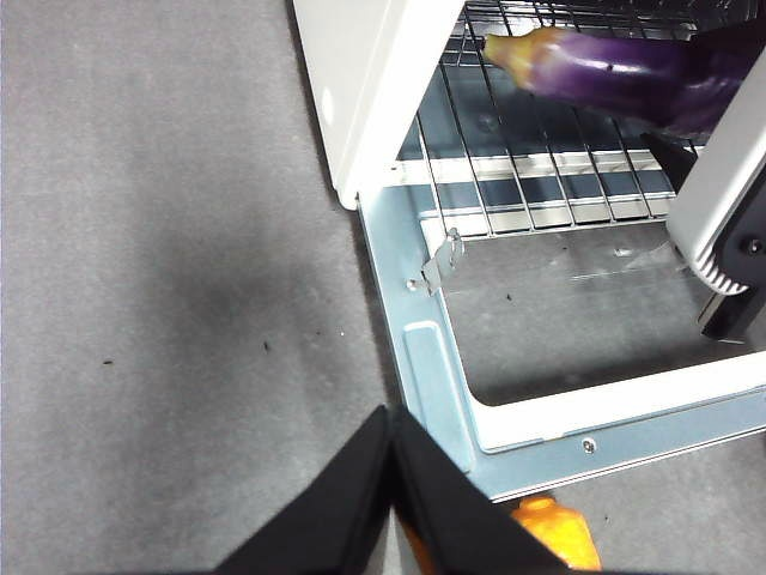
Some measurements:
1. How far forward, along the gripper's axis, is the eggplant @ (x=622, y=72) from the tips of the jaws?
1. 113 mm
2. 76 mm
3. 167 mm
3
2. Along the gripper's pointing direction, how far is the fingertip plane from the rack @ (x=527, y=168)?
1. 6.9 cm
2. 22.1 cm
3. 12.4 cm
2
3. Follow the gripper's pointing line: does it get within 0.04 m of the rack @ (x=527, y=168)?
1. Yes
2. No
2
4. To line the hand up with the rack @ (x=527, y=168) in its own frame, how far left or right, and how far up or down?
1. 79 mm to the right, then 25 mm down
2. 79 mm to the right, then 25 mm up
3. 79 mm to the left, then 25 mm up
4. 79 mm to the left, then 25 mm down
2
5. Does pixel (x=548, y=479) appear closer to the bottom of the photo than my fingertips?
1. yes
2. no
1
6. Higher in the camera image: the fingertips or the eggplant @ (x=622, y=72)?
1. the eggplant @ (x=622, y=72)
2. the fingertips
1
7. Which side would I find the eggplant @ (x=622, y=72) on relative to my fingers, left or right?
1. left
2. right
2
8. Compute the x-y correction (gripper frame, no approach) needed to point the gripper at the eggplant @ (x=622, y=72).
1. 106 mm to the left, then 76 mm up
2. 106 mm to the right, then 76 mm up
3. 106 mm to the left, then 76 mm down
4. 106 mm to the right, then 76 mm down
2
